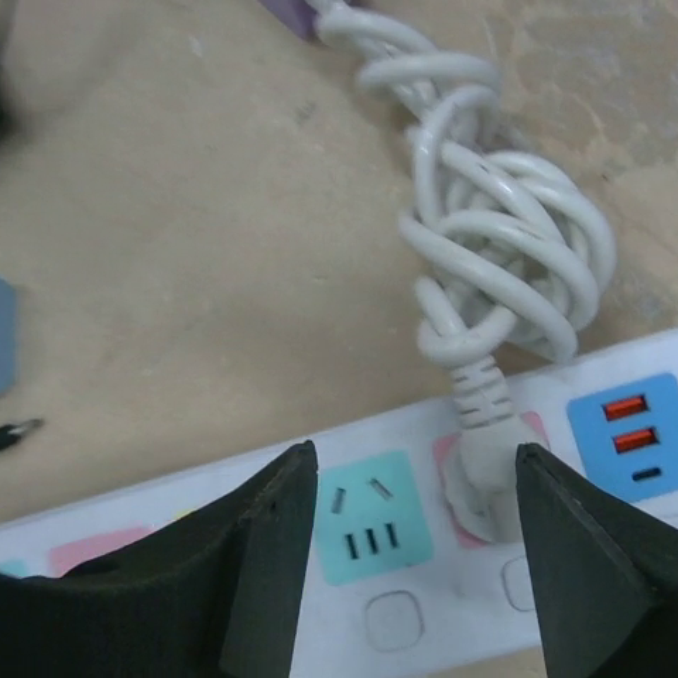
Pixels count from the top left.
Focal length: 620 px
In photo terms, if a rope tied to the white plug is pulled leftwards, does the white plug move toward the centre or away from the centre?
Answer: toward the centre
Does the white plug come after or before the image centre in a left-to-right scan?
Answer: after
